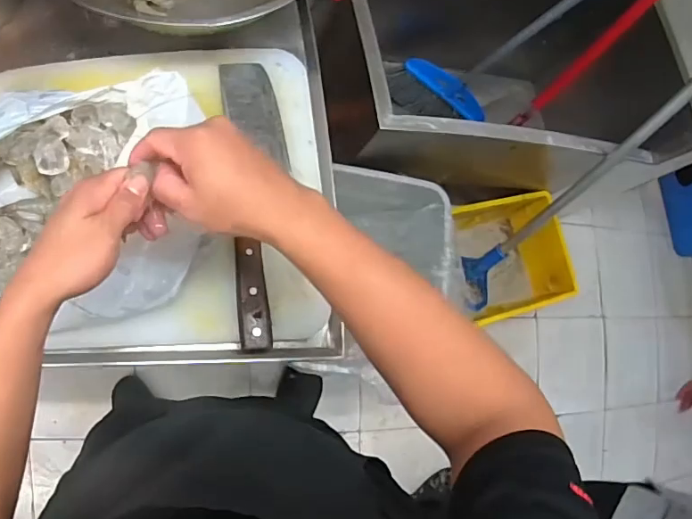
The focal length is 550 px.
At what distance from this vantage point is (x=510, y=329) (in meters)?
1.649

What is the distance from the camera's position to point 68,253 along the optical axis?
336 millimetres

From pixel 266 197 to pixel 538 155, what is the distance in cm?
96.4

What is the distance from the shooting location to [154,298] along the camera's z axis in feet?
1.685

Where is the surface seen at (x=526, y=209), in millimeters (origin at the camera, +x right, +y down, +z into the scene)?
(496, -145, 1426)

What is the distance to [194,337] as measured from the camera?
540mm

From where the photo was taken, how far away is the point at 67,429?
120.9 cm

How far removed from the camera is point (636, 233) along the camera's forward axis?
1.851m

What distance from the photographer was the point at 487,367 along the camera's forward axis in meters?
0.368

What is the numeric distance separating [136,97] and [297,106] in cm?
18.6

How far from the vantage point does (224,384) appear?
1.294 meters

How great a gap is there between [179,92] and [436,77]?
30.80 inches

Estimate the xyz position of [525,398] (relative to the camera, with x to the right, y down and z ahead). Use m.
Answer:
(0.133, 0.091, 0.370)

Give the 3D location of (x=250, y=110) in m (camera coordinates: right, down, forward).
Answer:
(-0.101, -0.171, 0.606)

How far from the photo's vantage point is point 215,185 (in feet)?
1.200

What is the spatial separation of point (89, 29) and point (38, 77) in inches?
4.59
